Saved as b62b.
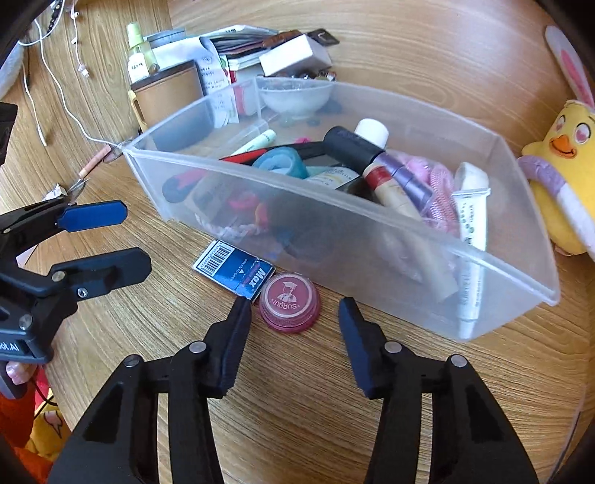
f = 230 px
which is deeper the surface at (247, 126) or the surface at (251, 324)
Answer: surface at (247, 126)
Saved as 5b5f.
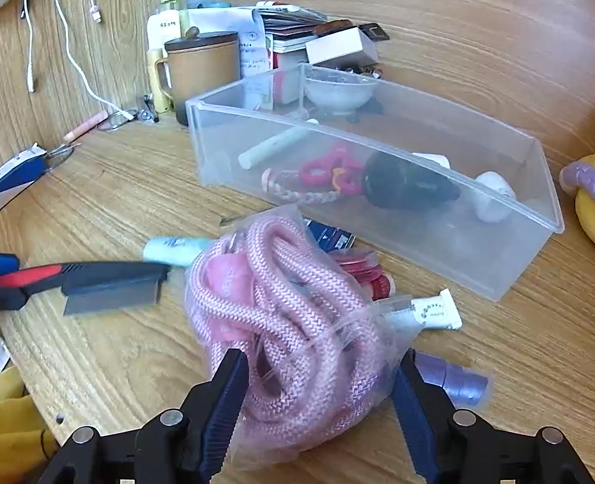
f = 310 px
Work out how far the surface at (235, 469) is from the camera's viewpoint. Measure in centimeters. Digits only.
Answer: 10.6
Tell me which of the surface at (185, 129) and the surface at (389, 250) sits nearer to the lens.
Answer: surface at (389, 250)
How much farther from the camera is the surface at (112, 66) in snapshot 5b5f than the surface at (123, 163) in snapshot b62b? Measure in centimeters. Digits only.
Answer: 11.1
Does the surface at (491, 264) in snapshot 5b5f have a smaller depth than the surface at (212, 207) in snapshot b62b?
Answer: No.
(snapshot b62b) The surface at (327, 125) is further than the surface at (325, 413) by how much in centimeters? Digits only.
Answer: 11.6
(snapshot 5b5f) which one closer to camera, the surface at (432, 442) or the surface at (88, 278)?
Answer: surface at (432, 442)
